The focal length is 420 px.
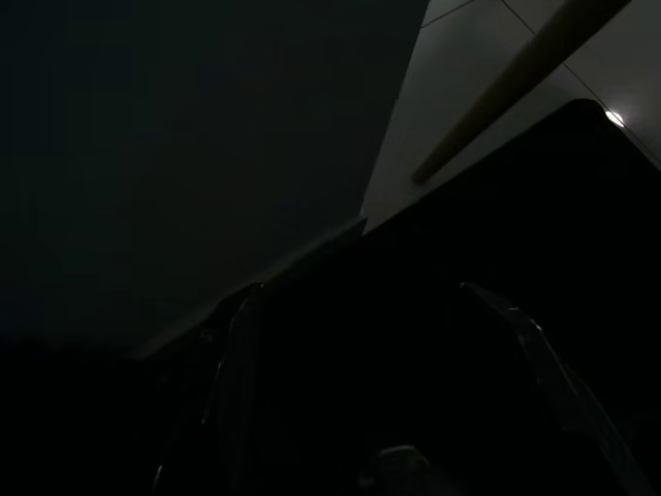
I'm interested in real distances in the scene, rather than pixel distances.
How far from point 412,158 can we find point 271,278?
35.2cm

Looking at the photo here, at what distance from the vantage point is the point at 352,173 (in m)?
0.528

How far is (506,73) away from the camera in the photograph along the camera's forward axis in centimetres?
51.8

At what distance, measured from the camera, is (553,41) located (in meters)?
0.449

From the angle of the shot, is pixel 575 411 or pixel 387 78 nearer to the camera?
pixel 575 411

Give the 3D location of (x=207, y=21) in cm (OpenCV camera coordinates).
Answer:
(-6.5, -11.6, 21.1)

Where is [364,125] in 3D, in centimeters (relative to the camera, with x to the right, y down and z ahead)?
(3.3, -12.8, 43.6)

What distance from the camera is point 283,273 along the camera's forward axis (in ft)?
2.231

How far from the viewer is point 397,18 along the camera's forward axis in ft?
1.046

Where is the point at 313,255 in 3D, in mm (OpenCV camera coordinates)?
(-32, 15, 693)

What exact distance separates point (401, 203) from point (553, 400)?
2.307ft

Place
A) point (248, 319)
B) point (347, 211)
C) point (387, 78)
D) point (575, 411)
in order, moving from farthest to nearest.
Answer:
1. point (347, 211)
2. point (387, 78)
3. point (248, 319)
4. point (575, 411)

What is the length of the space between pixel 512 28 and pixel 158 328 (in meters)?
0.905

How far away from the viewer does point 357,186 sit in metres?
0.588

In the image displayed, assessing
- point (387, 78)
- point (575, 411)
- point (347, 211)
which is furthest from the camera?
point (347, 211)

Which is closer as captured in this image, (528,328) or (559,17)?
(528,328)

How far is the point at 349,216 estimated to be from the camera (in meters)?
0.677

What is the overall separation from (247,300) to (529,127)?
2.804 feet

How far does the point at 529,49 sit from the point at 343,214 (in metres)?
0.328

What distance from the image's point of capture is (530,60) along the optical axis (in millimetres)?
481

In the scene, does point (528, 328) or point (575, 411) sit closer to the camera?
point (575, 411)

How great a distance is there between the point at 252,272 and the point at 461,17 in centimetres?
71.8

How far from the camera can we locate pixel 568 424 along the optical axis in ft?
0.204
